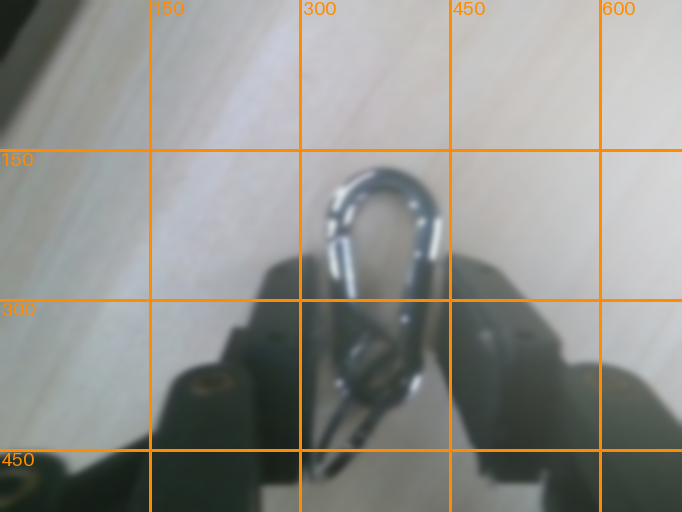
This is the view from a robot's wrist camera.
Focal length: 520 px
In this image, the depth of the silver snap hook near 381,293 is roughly 3.8 inches.
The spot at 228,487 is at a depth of 2.0 inches.
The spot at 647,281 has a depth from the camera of 4.5 inches.
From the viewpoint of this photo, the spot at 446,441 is 4.5 inches away.
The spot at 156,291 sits 4.3 inches from the camera.
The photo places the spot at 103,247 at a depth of 4.3 inches.
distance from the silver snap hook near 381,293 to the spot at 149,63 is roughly 2.7 inches
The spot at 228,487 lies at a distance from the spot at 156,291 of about 2.6 inches.
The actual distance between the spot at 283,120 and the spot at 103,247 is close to 1.8 inches.
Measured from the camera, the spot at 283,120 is 4.3 inches away.
